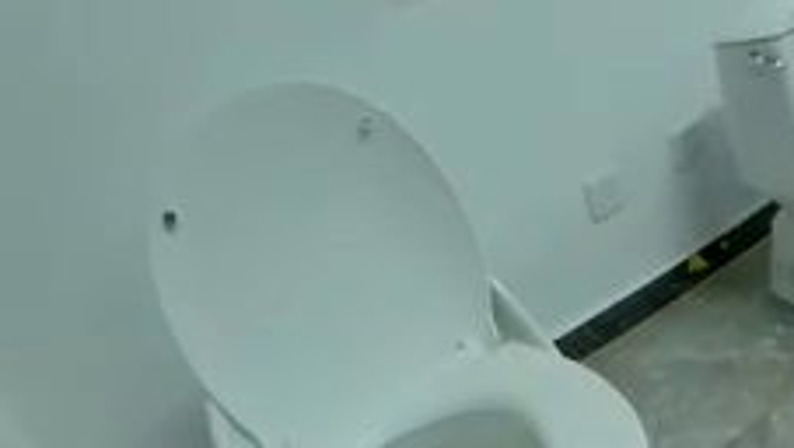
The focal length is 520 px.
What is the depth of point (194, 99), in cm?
81.9
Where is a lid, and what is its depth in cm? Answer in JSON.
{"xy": [320, 257], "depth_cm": 61.5}
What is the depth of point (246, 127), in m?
0.584
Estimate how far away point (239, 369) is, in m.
0.598
